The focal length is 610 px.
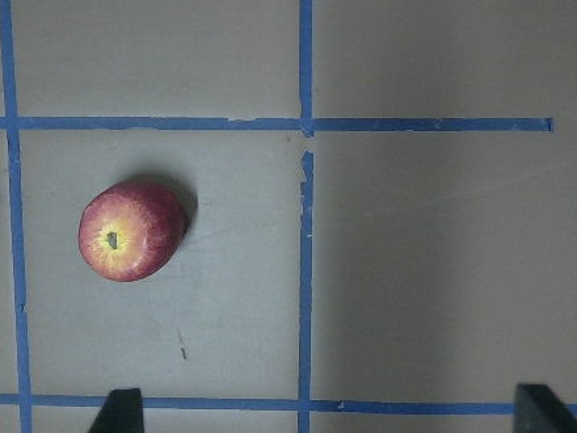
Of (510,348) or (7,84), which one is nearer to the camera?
(7,84)

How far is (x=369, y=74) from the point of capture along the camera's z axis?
474 mm

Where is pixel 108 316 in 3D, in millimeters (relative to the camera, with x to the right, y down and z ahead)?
(-152, 84, 515)

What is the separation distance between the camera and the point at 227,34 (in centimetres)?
46.9

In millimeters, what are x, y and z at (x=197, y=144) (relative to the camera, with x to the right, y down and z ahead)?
(-73, -58, 486)

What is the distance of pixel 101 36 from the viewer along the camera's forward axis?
0.471m

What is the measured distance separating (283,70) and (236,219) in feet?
0.415

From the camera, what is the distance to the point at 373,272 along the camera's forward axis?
0.504 metres

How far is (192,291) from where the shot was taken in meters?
0.510

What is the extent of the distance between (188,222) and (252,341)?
0.114m

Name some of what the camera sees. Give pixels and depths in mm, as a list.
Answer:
- red apple (130, 231): 434 mm

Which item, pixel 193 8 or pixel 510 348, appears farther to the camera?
pixel 510 348

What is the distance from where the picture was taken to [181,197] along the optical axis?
495mm

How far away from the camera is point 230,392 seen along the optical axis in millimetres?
526

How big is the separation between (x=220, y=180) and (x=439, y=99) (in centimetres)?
18.6

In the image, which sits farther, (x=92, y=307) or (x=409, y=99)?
(x=92, y=307)

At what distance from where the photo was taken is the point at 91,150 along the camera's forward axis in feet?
1.602

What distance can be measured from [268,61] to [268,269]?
6.66 inches
